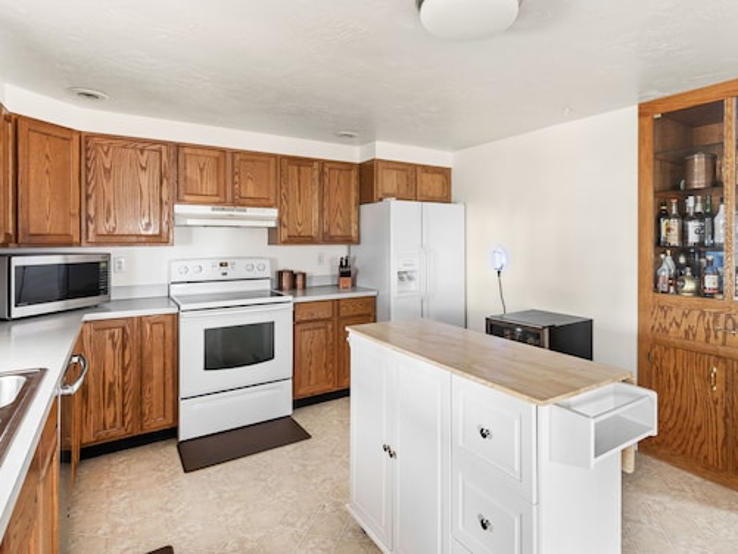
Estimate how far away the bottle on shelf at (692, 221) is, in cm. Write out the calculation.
Endpoints: (693, 195), (693, 246)
Actual size ≈ 32.1 cm
Size in the image = 246 - 195 = 51 px
Focal length ≈ 430 px
Distance from the camera = focal length × actual size / size in the image = 430 × 32.1 / 51 = 270.6 cm
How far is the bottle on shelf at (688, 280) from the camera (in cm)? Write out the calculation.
Endpoints: (687, 265), (687, 296)
Actual size ≈ 19.3 cm
Size in the image = 296 - 265 = 31 px
Distance from the camera = focal length × actual size / size in the image = 430 × 19.3 / 31 = 267.7 cm
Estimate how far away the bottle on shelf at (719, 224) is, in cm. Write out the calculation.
Endpoints: (721, 198), (721, 244)
Actual size ≈ 28.0 cm
Size in the image = 244 - 198 = 46 px
Distance from the camera = focal length × actual size / size in the image = 430 × 28.0 / 46 = 261.7 cm
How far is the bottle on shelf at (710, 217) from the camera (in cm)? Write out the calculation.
Endpoints: (708, 194), (710, 246)
Actual size ≈ 32.0 cm
Size in the image = √((710 - 708)² + (246 - 194)²) = 52 px
Distance from the camera = focal length × actual size / size in the image = 430 × 32.0 / 52 = 264.6 cm
